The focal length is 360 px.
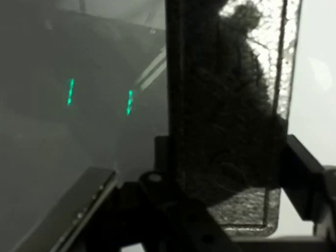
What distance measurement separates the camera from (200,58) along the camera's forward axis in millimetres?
137

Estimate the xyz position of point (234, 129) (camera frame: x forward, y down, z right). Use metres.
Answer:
(0.146, 0.001, 0.027)

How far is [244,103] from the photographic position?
0.143 m

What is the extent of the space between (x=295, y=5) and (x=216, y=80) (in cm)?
3.9

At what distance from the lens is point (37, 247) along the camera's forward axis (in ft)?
0.294

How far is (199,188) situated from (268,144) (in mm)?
34

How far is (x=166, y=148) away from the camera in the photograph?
0.147 meters

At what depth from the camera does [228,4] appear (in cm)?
13.0

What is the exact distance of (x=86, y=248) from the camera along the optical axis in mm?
101

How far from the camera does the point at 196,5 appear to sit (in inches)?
5.12

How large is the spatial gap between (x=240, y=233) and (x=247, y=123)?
0.051 metres

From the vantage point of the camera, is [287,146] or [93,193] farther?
[287,146]

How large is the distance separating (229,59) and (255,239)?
0.223 ft

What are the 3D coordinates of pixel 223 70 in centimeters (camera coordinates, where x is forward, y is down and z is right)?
(13.8, -2.1, 2.1)

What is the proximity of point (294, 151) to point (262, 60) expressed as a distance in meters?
0.040

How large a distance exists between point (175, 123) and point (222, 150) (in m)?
0.023

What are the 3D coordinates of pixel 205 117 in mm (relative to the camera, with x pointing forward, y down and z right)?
(144, -3, 15)

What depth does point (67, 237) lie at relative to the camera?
0.305 feet

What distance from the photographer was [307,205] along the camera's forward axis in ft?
0.448
